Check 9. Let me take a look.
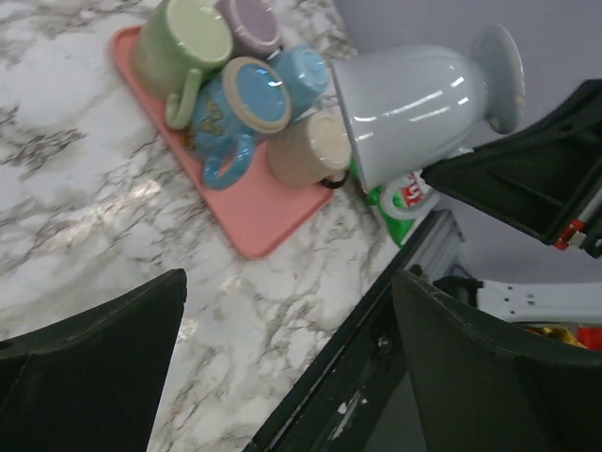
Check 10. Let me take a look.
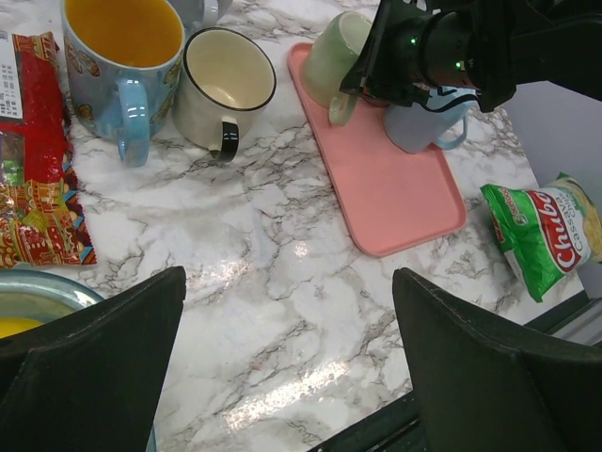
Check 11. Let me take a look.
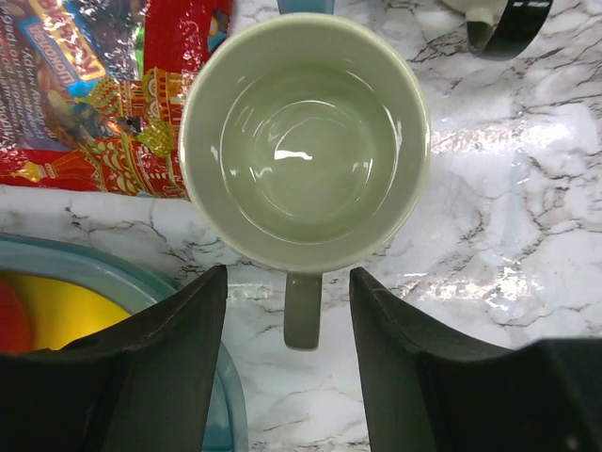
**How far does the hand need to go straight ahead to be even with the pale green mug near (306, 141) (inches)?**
3.6

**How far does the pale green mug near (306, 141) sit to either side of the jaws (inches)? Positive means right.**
+0.3

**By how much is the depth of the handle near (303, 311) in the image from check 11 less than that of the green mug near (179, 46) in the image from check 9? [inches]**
8.4

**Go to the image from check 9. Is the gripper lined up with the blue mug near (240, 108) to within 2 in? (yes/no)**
no

